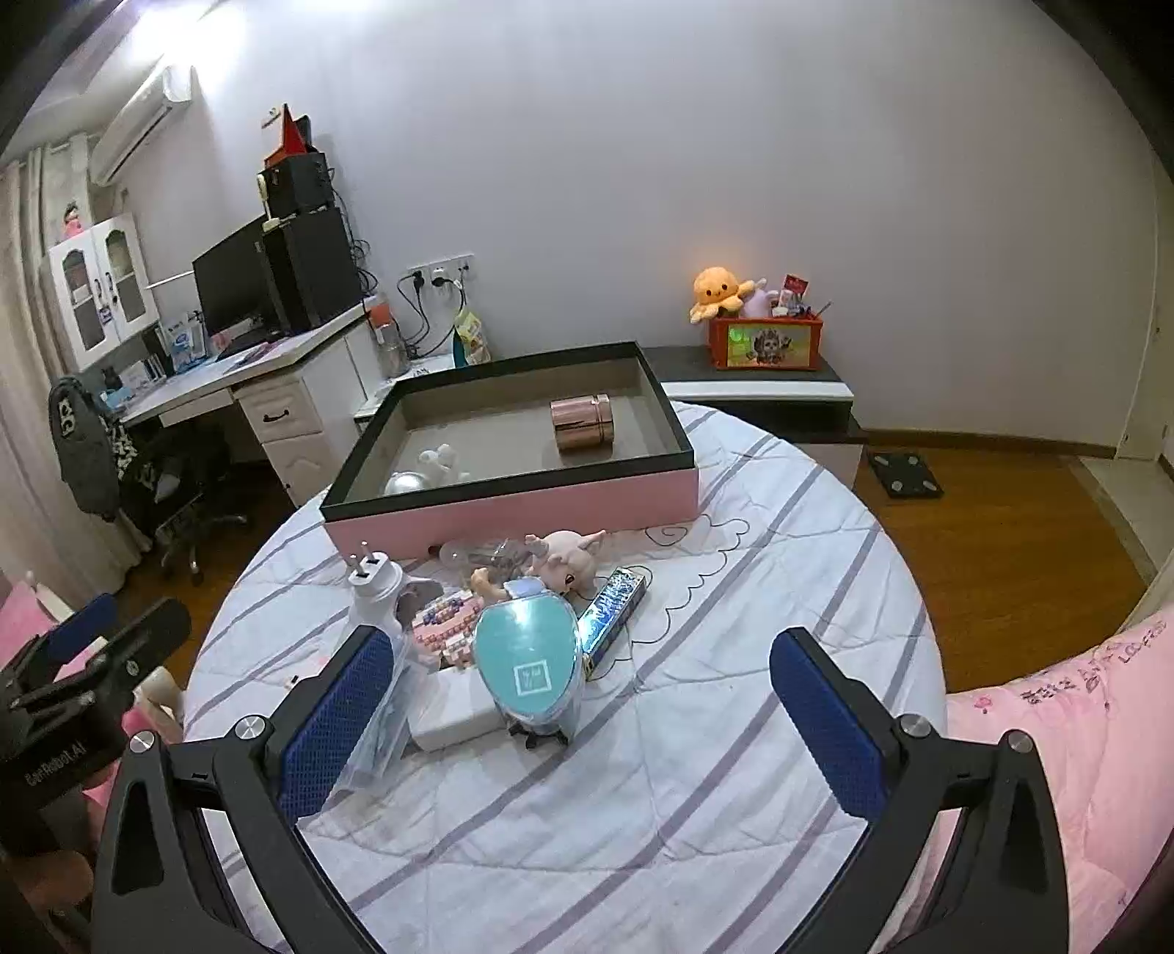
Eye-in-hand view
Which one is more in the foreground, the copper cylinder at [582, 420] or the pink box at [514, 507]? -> pink box
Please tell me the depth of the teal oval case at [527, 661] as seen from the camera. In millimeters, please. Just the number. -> 201
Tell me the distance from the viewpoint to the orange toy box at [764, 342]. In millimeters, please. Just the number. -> 1140
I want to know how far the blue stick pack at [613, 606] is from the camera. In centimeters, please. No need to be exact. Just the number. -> 26
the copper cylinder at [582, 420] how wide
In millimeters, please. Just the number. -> 50
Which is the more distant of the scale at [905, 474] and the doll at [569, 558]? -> scale
